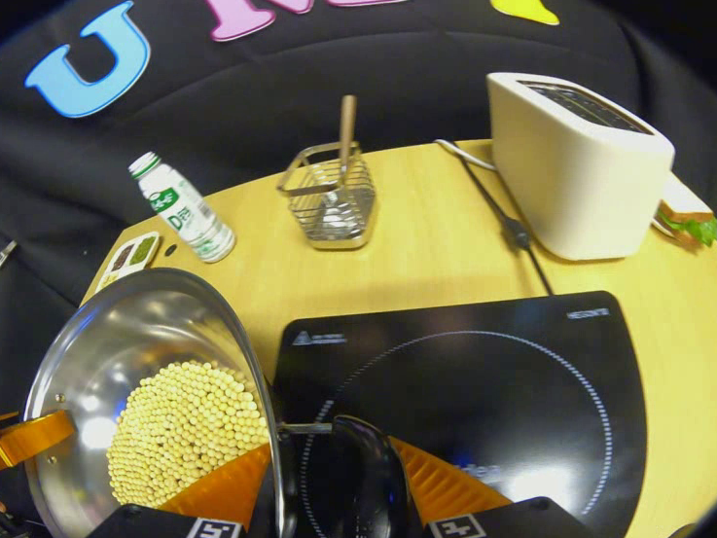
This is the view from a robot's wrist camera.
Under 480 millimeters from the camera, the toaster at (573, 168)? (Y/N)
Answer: Y
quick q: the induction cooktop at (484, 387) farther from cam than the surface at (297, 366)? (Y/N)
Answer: N
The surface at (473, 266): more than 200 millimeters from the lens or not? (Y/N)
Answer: Y
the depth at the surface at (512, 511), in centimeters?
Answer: ~5.3 centimeters
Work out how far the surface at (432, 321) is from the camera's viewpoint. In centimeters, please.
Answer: ~21.7 centimeters
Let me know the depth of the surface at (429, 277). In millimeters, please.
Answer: ~313 millimeters
